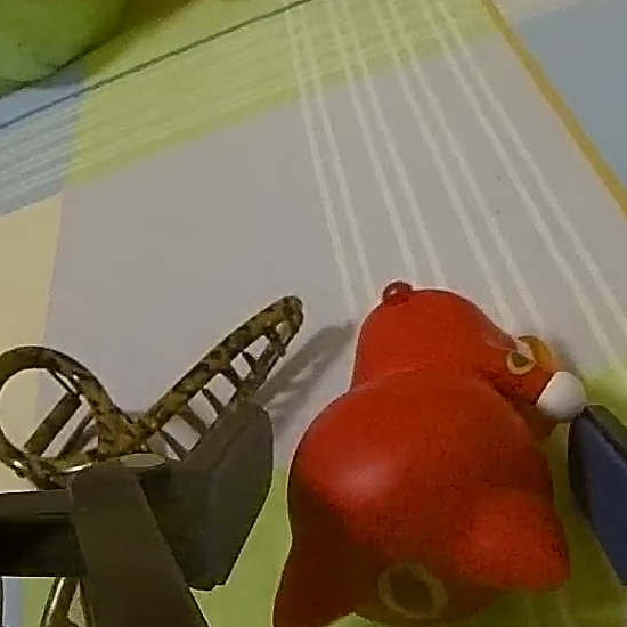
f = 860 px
<question>the red toy seen at (423, 513) how wide</question>
<answer>3.9 centimeters</answer>
